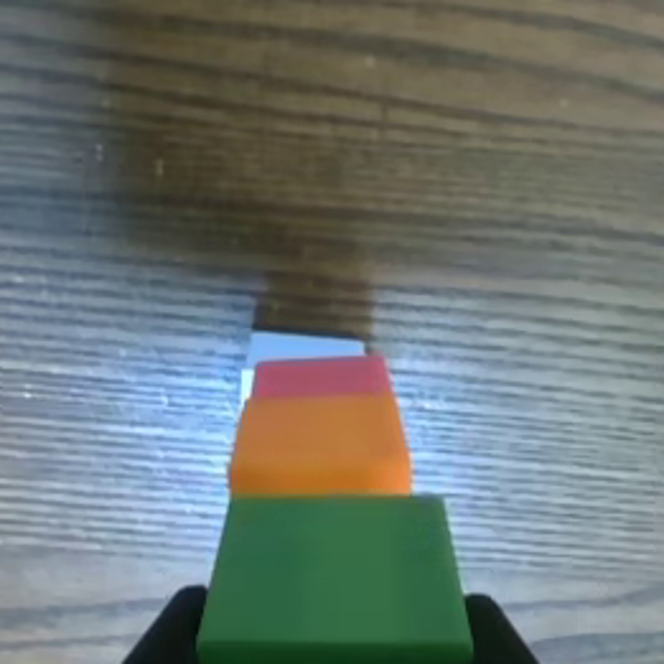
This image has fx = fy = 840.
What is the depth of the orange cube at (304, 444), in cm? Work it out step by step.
Actual size ≈ 2.6 cm
Endpoints: (236, 447), (404, 442)
Size in pixels = √((404 − 236)² + (447 − 442)²) = 168 px
Depth = focal length × actual size ÷ size in pixels = 840 × 2.6 ÷ 168 = 13.0 cm
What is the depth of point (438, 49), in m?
0.170
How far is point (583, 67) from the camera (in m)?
0.172
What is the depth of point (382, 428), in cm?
13.1
